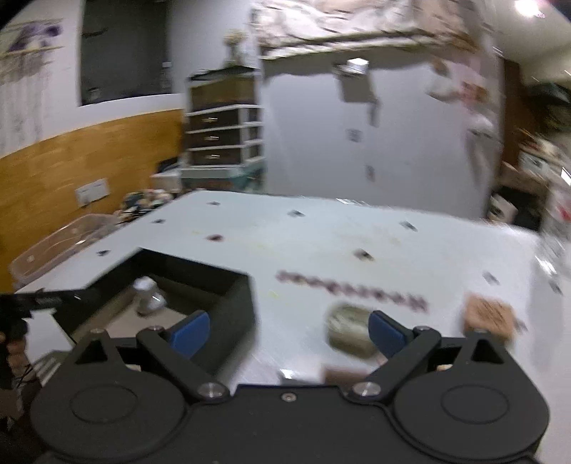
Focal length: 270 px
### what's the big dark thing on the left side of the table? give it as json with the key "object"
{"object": "open black box"}

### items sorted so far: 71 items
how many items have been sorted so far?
71 items have been sorted so far.

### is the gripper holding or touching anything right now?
it doesn't look like the gripper is holding anything.

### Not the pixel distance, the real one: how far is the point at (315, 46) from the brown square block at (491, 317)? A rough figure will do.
~1221 mm

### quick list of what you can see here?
white table, open black box, small blocks, stack of drawers, clear plastic tray, gripper

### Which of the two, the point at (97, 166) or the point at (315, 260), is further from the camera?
the point at (97, 166)

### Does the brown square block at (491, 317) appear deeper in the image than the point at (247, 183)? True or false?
false

